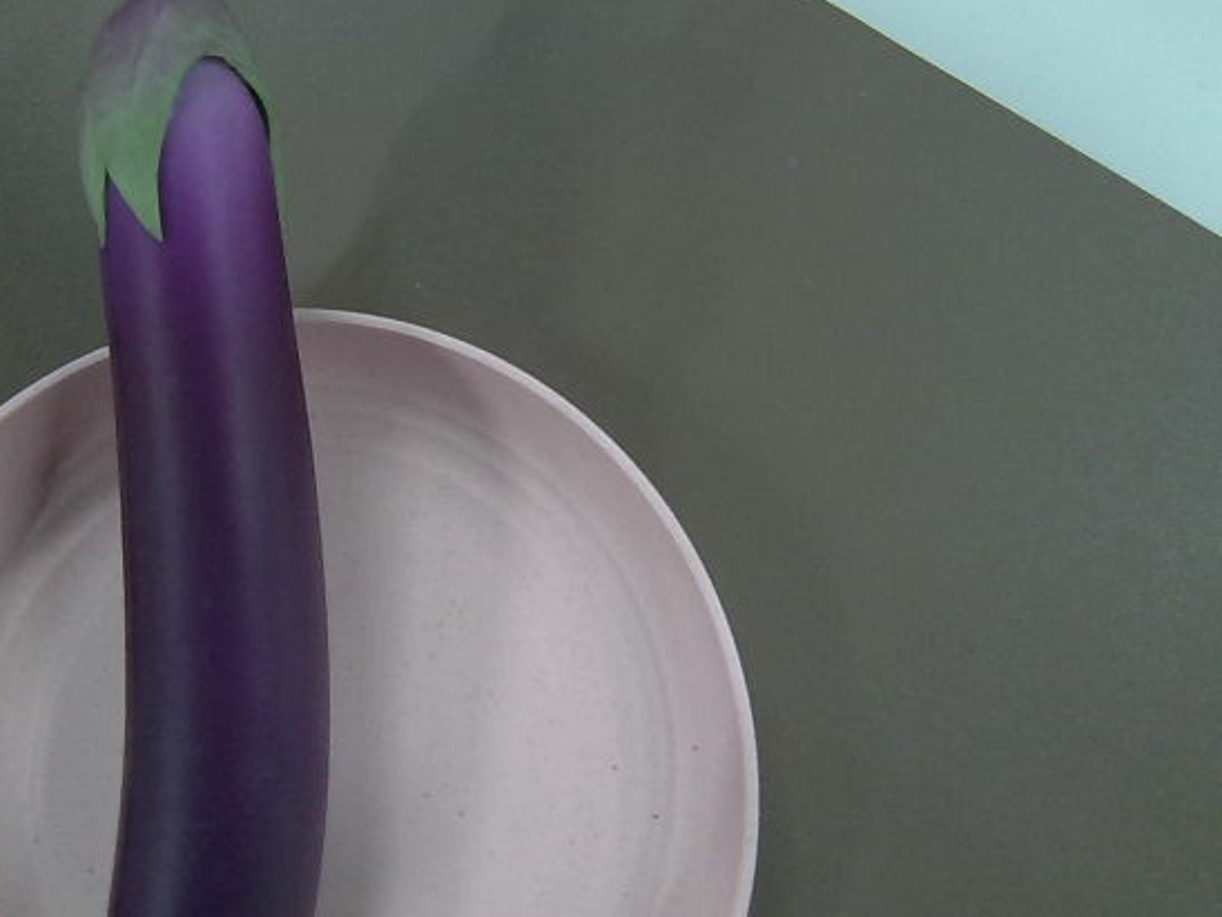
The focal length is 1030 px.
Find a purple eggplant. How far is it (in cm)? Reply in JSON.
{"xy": [228, 672], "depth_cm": 19.4}
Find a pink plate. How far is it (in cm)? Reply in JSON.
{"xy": [545, 744], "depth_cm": 23.4}
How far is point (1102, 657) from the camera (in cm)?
24.4
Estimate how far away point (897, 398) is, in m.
0.257
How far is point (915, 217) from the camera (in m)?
0.266
